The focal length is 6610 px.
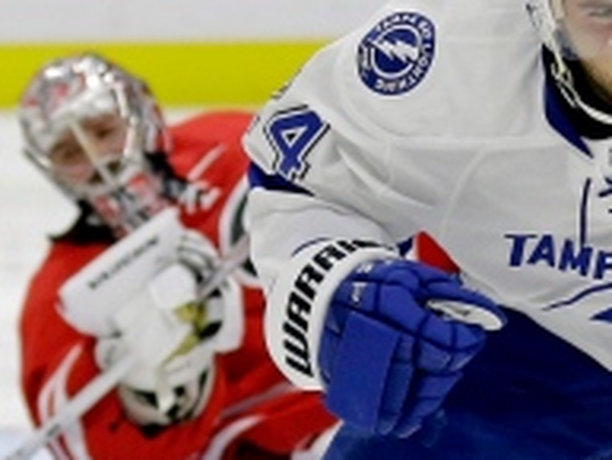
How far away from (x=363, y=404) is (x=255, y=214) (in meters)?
0.46

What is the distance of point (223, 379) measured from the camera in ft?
25.5

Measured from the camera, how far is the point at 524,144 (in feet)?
16.6

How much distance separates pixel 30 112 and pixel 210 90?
7.97m

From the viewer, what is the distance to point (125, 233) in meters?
7.74

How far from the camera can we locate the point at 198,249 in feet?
24.4

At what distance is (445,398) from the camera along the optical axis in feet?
17.1

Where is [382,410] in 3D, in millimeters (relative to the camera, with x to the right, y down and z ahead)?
(56, 133, 4873)

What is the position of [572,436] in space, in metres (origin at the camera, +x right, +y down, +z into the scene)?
(0.22, 0.17, 5.35)

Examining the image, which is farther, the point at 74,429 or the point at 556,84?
the point at 74,429

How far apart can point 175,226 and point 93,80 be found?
291 millimetres

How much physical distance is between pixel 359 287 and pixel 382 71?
249 mm

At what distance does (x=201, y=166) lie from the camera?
793cm

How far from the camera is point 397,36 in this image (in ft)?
16.8

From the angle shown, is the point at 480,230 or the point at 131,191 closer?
the point at 480,230

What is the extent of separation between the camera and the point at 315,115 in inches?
205

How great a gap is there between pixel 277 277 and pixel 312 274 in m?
0.09

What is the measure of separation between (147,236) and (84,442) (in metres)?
0.45

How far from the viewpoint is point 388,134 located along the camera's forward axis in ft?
16.7

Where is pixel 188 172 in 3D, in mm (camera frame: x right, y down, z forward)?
(-140, -68, 7913)
